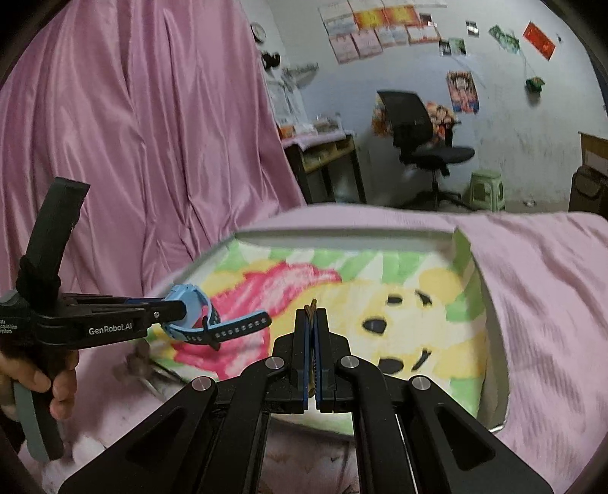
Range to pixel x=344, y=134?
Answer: 1417 mm.
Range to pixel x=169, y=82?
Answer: 625 mm.
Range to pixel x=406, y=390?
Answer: 64 mm.
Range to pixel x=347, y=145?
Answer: 1643 mm.
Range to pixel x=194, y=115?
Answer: 761 mm.
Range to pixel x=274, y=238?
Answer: 360 mm.
